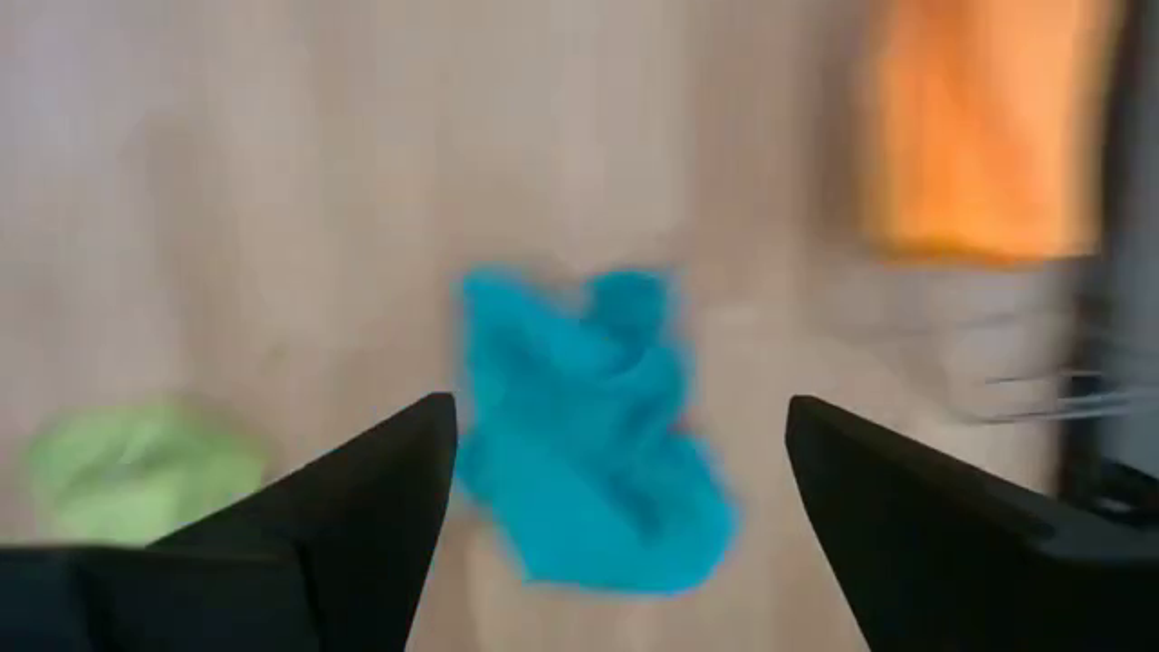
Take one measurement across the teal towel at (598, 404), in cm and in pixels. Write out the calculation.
True size ~ 17.9 cm
Opposite edges: (596, 589), (600, 275)
Apparent size = sqrt((600 - 596)**2 + (589 - 275)**2) = 314 px
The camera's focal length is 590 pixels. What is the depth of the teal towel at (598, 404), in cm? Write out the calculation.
Depth = focal length * true size / apparent size = 590 * 17.9 / 314 = 33.6 cm
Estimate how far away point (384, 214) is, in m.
0.307
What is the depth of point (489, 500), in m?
0.333
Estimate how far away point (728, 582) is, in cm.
38.2
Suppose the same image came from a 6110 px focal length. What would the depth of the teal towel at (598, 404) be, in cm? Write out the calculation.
Depth = focal length * true size / apparent size = 6110 * 17.9 / 314 = 348.3 cm
